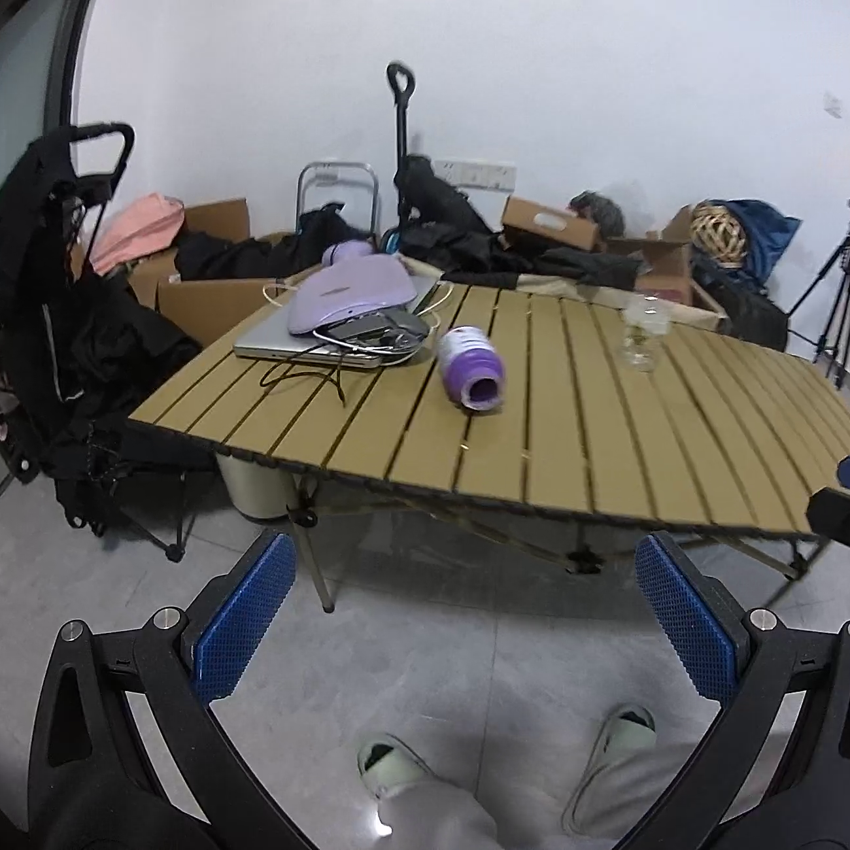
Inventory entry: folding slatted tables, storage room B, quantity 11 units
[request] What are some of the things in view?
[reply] Table, laptop, bottle, cables, cardboard boxes, tripod, slippers
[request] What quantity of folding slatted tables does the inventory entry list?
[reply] 11 units
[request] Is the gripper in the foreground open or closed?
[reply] Open
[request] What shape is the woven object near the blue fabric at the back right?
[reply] It is rounded, like a ball.
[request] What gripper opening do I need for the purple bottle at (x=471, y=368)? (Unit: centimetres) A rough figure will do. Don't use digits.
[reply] six centimetres
